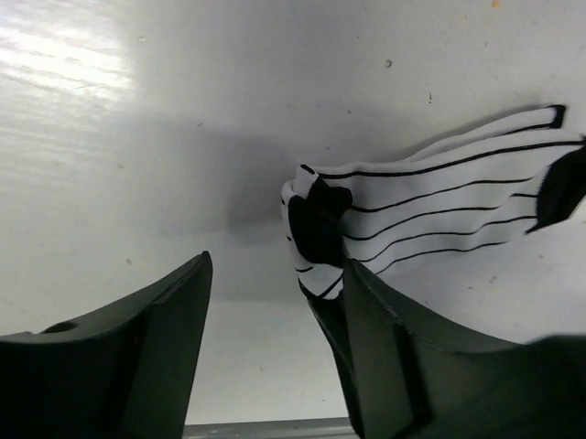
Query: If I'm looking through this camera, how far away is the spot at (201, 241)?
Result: It's 6.7 inches away.
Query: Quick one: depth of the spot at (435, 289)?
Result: Estimated at 9.1 inches.
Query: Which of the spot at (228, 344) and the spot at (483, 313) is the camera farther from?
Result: That's the spot at (483, 313).
